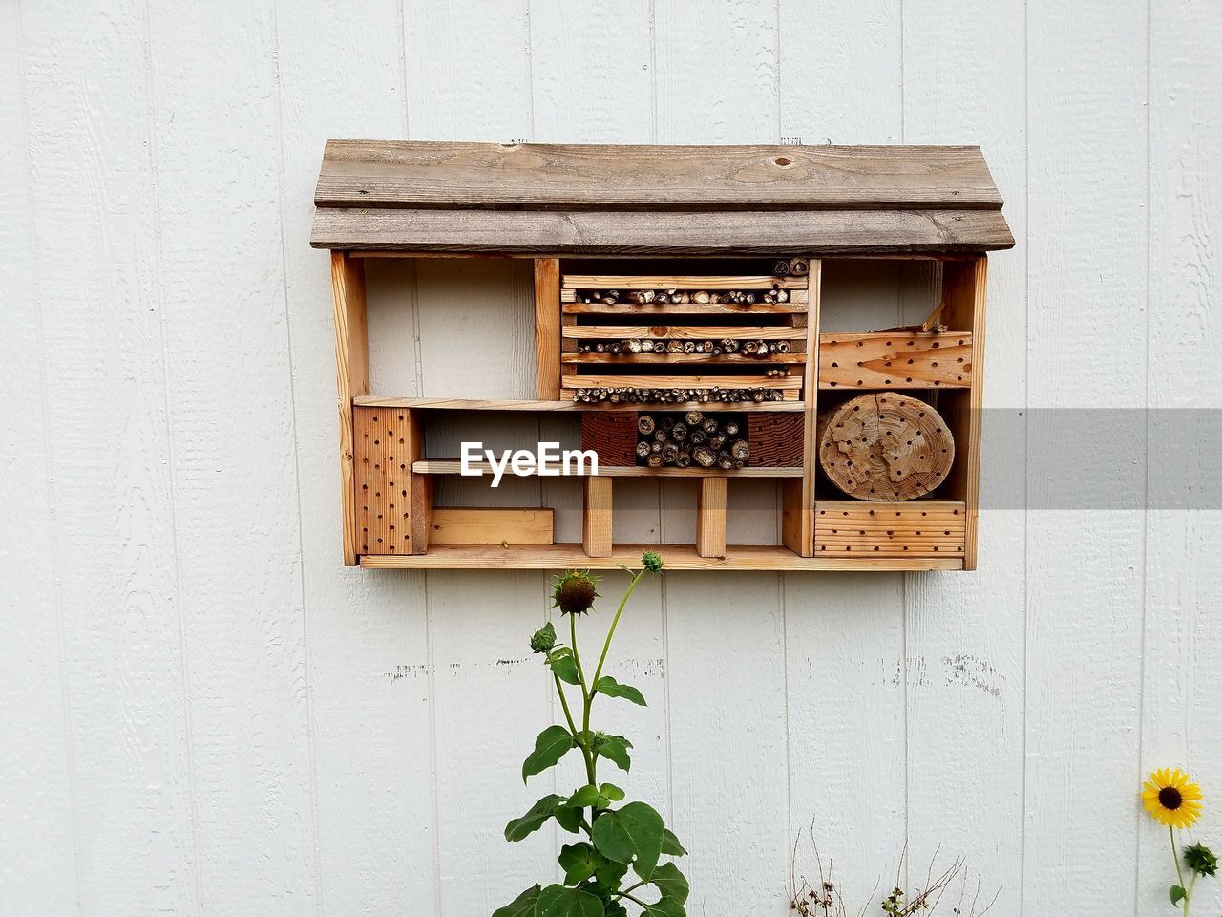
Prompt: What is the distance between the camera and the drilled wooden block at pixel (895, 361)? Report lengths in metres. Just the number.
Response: 1.509

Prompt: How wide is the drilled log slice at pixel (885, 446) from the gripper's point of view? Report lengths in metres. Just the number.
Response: 0.220

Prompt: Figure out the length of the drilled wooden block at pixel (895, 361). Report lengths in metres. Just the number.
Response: 0.245

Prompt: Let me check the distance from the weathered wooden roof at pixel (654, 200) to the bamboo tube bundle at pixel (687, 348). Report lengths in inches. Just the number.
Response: 9.9

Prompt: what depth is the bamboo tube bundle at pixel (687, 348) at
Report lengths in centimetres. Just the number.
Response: 148.0

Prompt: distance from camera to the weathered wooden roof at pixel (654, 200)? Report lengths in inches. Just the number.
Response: 59.6

